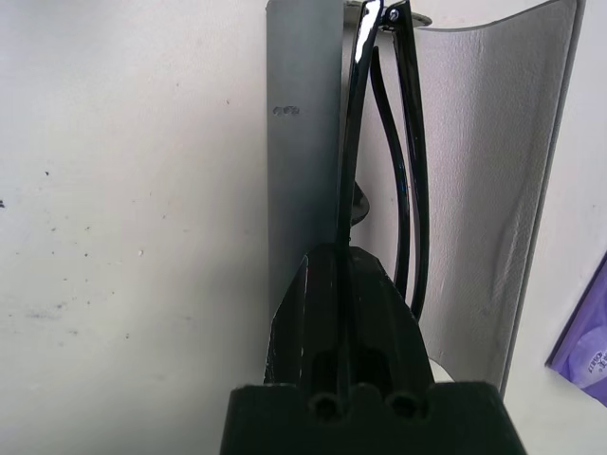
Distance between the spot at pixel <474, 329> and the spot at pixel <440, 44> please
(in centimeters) That's roughly 11.0 cm.
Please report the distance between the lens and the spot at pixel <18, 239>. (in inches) I'd say 5.0 in.
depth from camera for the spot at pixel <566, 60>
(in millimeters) I'd estimate 104 mm.
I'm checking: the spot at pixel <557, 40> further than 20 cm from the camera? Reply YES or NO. NO.
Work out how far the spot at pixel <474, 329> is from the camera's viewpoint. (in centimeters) I'd say 14.4 cm.
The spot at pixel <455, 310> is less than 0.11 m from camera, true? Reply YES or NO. NO.
